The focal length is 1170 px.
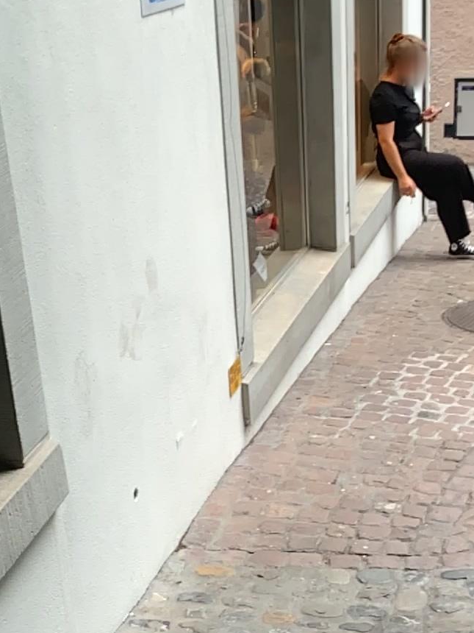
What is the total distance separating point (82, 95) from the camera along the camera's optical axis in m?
2.83

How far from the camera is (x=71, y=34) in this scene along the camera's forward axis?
2.76 metres

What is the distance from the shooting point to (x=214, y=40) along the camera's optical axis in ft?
12.9

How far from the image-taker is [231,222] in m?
4.16

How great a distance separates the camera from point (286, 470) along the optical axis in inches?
162

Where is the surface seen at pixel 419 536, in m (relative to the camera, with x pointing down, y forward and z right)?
(0.68, 3.57, 0.56)

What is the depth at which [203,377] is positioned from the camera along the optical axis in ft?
12.8

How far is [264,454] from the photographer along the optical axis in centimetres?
428

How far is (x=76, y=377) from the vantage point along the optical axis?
279 cm

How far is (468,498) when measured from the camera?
150 inches

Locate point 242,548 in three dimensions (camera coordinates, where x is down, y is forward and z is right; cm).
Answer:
(71, 355, 2)

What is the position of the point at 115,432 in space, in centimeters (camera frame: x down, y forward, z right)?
(30, 306, -32)
